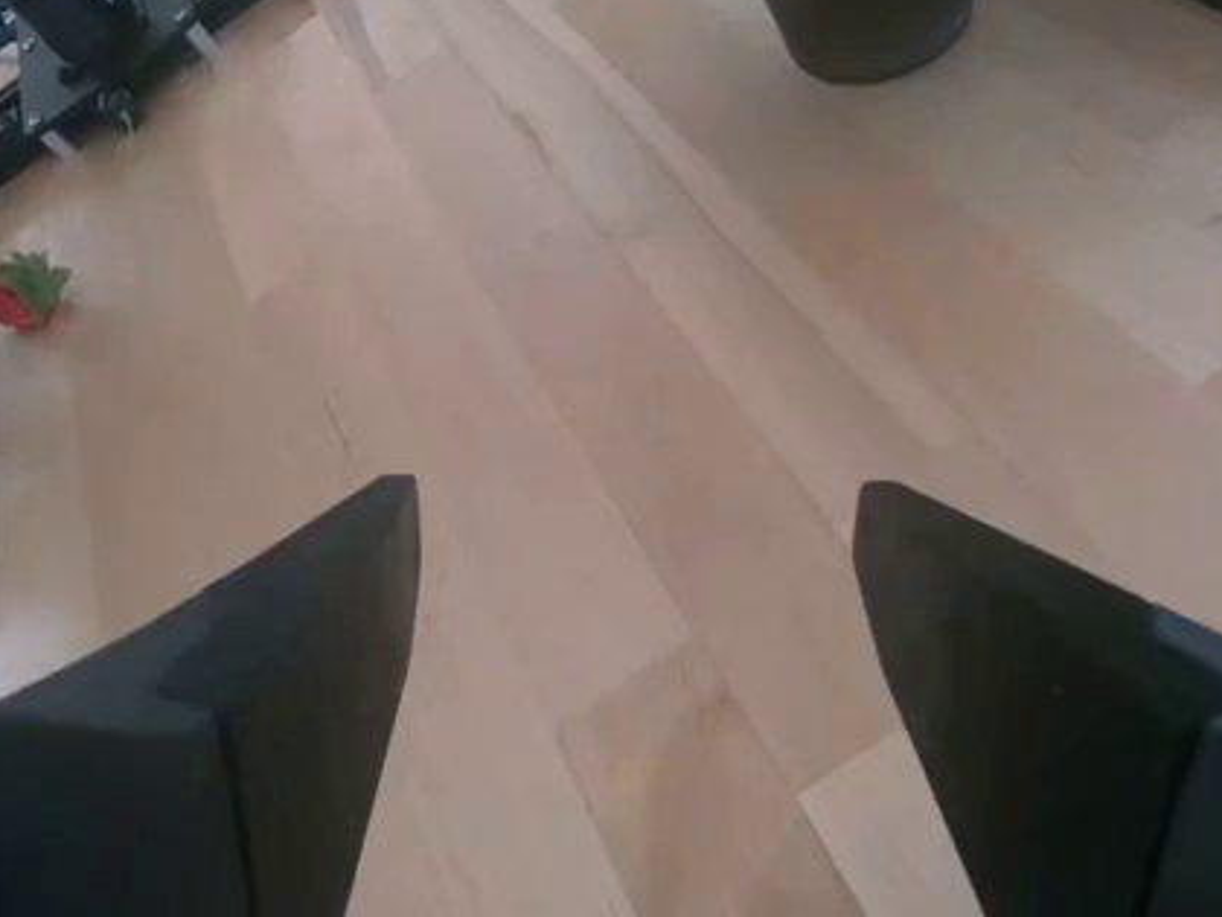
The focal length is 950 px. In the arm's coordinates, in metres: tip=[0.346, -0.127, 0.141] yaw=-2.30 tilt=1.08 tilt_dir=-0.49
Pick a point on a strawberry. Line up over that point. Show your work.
Strawberry: at (21, 292)
Where the gripper would land: (856, 842)
Gap right in the image ≈ -0.340 m
Gap up in the image ≈ 0.270 m
Image right, in the arm's axes = (cos(yaw), sin(yaw)) = (cos(-2.30), sin(-2.30)) = (-0.666, -0.746)
Image up, in the arm's axes = (-sin(yaw), cos(yaw)) = (0.746, -0.666)
Move = gap right * image right + gap up * image up = -0.340 * (-0.666, -0.746) + 0.270 * (0.746, -0.666) = (0.428, 0.074) m
Goal = tip + move = (0.346, -0.127) + (0.428, 0.074) = (0.774, -0.053) m
Length of the move = sqrt(0.428^2 + 0.074^2) = 0.434 m
Already lined up (within 0.02 m)? 0.434 >= 0.02, so no
